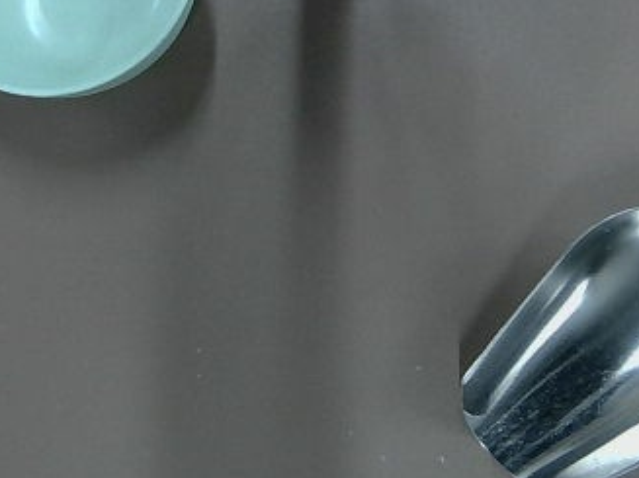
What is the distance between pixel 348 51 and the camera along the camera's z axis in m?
0.445

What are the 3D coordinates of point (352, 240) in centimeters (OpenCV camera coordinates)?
(1.6, 0.1, 43.9)

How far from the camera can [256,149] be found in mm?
447

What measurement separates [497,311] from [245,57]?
0.578 feet

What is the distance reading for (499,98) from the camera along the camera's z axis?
43.7cm

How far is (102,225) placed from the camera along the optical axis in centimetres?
45.1

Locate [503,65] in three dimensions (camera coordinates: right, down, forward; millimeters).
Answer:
(90, -85, 438)

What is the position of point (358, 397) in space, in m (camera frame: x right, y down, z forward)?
(0.019, 0.075, 0.434)

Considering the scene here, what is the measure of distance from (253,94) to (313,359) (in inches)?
5.28

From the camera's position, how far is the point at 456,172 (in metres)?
0.436

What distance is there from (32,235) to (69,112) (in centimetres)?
6.4

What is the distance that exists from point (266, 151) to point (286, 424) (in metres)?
0.132

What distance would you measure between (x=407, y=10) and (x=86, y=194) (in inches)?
7.26

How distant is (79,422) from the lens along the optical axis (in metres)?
0.446

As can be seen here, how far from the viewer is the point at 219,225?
0.446 meters

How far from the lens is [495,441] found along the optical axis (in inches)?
16.49

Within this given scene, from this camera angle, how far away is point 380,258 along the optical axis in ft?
1.434

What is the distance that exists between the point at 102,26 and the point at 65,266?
0.122m
